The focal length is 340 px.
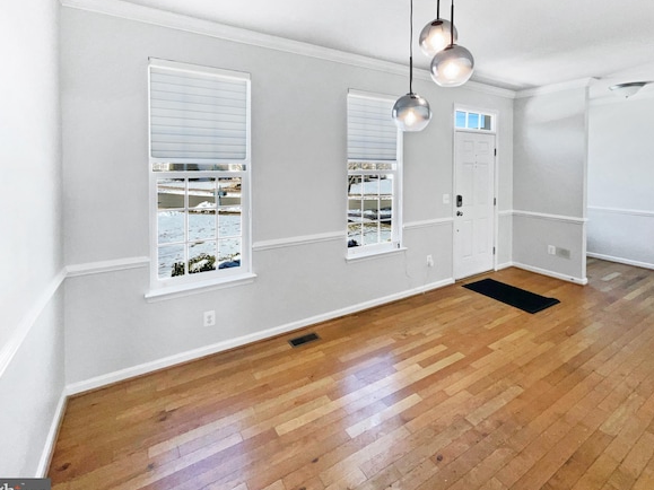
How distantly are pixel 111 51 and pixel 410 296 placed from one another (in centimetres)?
363

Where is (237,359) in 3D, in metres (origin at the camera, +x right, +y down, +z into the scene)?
(-0.73, 0.93, 2.79)

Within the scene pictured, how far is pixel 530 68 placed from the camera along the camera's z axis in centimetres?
385

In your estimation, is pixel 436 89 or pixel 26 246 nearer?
pixel 26 246

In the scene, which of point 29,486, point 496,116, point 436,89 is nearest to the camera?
point 29,486

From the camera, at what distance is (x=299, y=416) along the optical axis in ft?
7.06

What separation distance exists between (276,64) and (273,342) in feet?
8.00

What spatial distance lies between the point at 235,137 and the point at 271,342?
1.81 m

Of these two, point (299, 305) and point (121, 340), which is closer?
point (121, 340)

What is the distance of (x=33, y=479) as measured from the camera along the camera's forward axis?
1.41 m

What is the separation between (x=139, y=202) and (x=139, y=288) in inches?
24.9

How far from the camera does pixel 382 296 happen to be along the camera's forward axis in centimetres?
389

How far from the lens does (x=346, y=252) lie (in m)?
3.54

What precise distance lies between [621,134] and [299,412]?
6342mm

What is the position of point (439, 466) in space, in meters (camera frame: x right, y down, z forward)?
(0.58, 1.13, 1.78)

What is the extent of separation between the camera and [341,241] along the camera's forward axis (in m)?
3.50

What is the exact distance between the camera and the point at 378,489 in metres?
1.65

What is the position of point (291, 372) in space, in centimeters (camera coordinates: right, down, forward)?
(-27, 97, 262)

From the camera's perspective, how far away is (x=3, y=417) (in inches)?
47.4

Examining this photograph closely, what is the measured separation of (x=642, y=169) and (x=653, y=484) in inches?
207

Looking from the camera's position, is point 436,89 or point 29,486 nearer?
point 29,486

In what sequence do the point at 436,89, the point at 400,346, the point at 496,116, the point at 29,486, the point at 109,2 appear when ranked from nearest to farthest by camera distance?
the point at 29,486
the point at 109,2
the point at 400,346
the point at 436,89
the point at 496,116

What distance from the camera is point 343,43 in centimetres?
304
